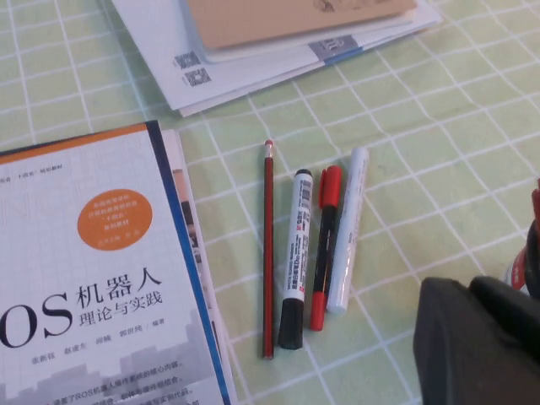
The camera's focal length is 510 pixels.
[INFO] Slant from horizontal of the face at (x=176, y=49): 1°
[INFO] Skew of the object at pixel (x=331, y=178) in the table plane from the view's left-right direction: 82°
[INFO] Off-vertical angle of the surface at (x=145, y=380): 89°
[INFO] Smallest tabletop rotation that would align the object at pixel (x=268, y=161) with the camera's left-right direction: 90°
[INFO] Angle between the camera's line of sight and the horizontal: 55°
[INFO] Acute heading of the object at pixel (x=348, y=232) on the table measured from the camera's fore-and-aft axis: 12°
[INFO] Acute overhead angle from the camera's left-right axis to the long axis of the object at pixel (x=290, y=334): 84°
